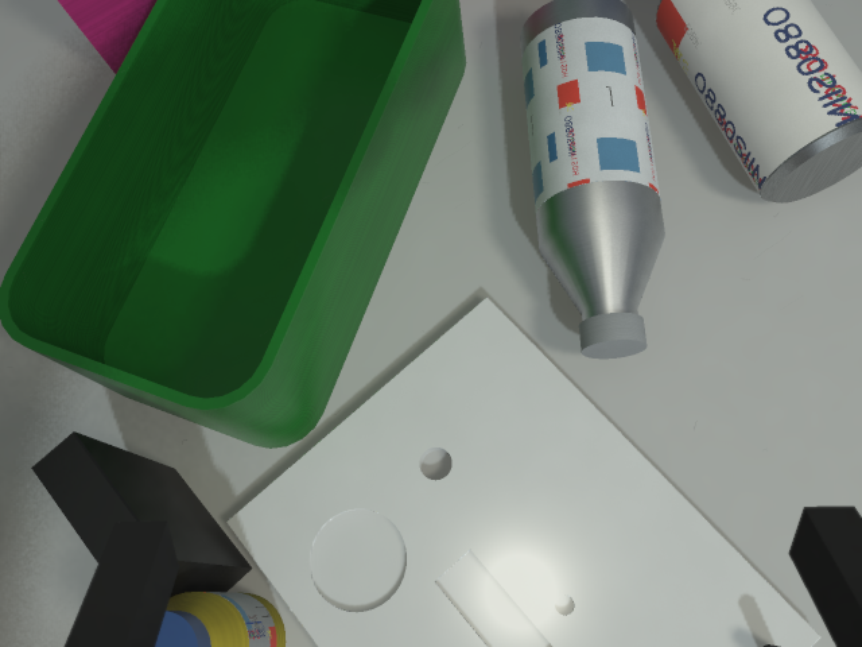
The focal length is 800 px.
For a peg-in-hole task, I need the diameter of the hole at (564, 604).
0.009 m
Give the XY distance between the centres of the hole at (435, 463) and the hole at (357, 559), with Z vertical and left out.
0.058 m
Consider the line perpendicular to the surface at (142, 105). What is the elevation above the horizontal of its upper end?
0°
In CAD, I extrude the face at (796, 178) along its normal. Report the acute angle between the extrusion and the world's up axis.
90°
